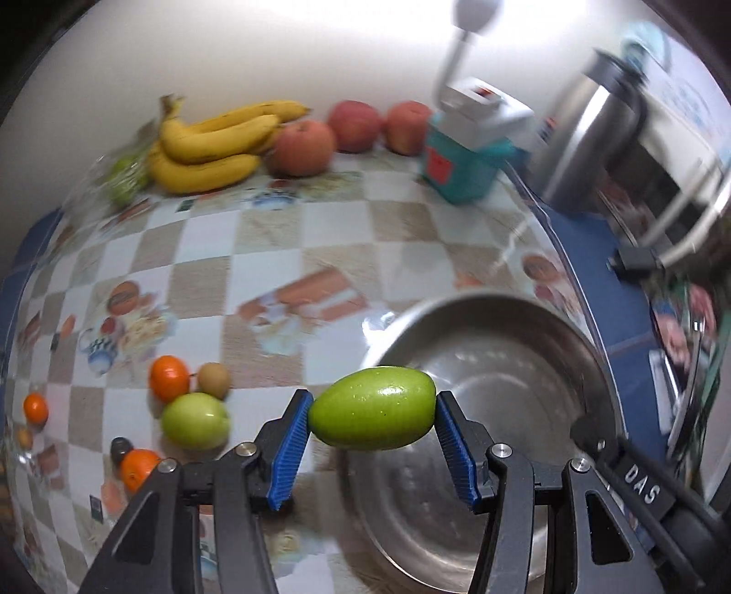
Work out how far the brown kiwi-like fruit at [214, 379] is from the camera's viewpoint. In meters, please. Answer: 0.168
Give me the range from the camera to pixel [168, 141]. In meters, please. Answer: 0.224
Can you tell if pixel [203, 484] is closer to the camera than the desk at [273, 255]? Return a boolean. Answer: true
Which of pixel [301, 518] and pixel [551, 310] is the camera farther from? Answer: pixel [551, 310]
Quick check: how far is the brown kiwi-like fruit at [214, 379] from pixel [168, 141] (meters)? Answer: 0.303
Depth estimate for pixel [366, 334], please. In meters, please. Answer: 0.214
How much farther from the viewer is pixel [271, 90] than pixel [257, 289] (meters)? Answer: 0.055
